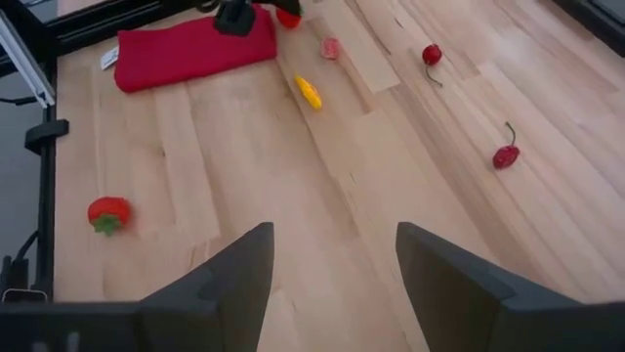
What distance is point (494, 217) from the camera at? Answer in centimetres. 32.2 cm.
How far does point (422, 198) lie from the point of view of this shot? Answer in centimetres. 34.1 cm.
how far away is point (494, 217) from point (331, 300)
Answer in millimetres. 187 mm.
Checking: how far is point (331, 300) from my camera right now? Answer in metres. 0.307 m.
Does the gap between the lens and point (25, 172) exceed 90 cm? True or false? False.
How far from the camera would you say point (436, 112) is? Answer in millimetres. 386 mm.
